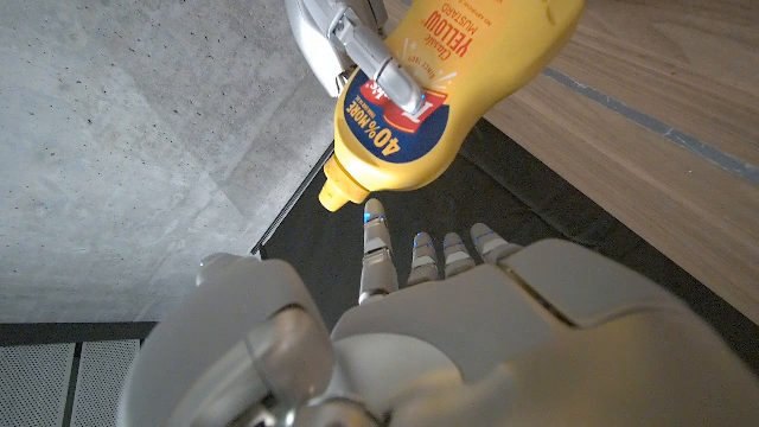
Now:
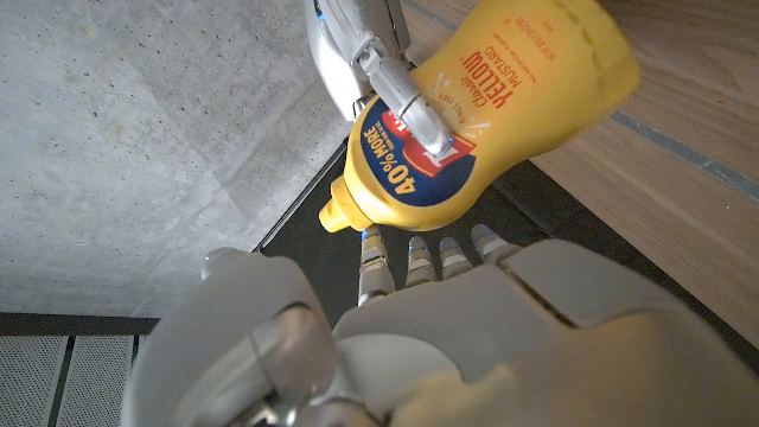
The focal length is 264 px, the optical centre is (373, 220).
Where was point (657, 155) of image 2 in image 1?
[627, 128]
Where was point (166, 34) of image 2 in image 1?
[155, 38]
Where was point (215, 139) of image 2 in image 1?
[209, 140]
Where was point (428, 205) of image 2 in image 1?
moved
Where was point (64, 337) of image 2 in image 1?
[71, 344]
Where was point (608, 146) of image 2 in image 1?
[585, 122]
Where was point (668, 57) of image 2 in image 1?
[626, 35]
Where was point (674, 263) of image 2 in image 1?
[652, 230]
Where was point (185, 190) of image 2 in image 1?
[182, 192]
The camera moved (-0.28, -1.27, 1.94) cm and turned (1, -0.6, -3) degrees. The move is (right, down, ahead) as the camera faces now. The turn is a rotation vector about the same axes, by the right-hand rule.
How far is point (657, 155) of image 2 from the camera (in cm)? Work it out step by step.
Same point in image 1: (627, 128)
Lens distortion: small
Corrected for the turn = (627, 128) rotated by (-1, 0.6, 3) degrees = (635, 146)
Shift in x = 635 - 657 = -22 px
Pixels from centre = 635 - 373 = 262 px
Depth = (focal length * move right - pixels from centre * move ahead) / shift = (264 * (-0.28) - 262 * 1.94) / (-22) = (-73.92 - 508.28) / (-22) = -582.2 / (-22) = 26.5 cm
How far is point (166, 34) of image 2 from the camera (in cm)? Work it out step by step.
Same point in image 1: (155, 38)
Lens distortion: small, but non-square pixels can throw off triangulation
Depth by eye: about 64.4 cm
